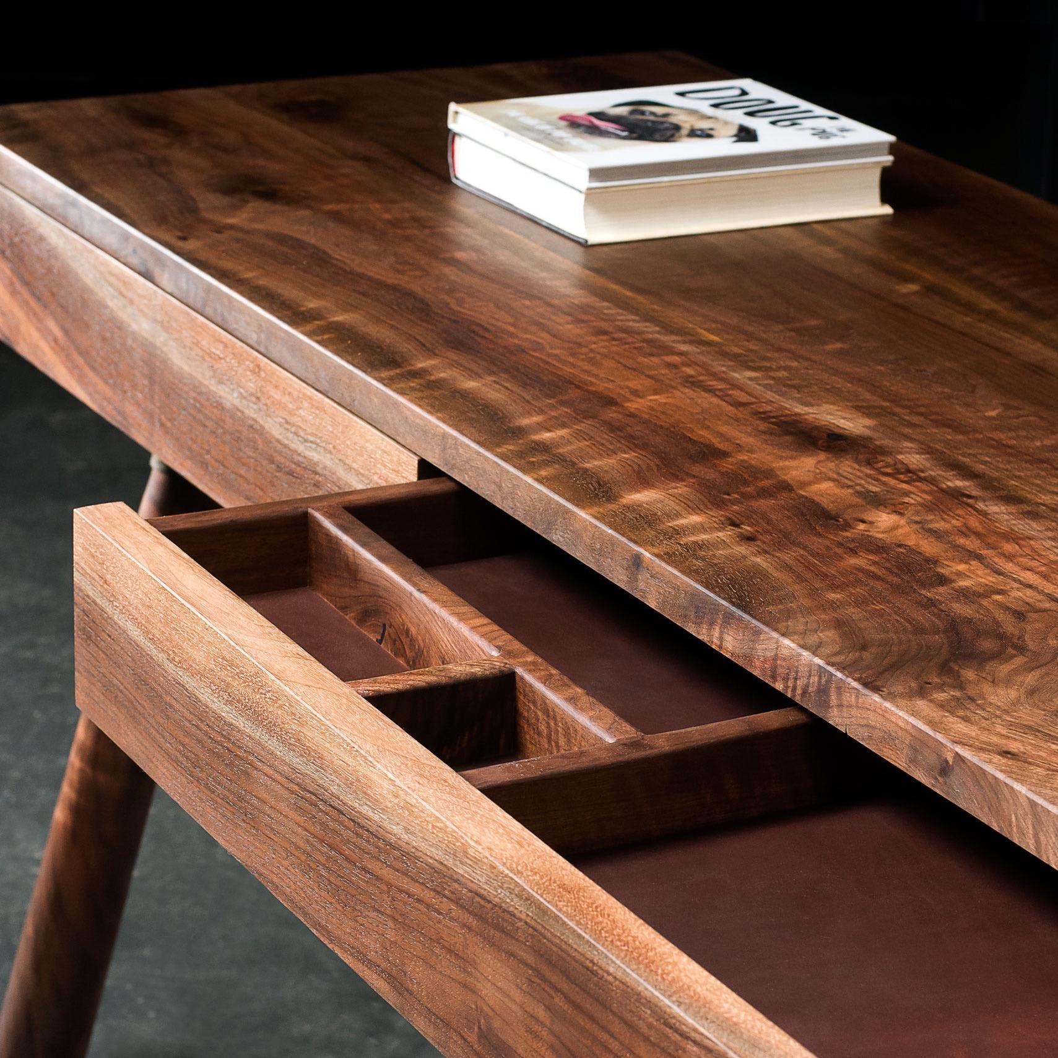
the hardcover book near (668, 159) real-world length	0.23 m
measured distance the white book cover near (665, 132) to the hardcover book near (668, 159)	0.05 m
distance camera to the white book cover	1.40 m
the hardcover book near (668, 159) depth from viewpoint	1.35 m
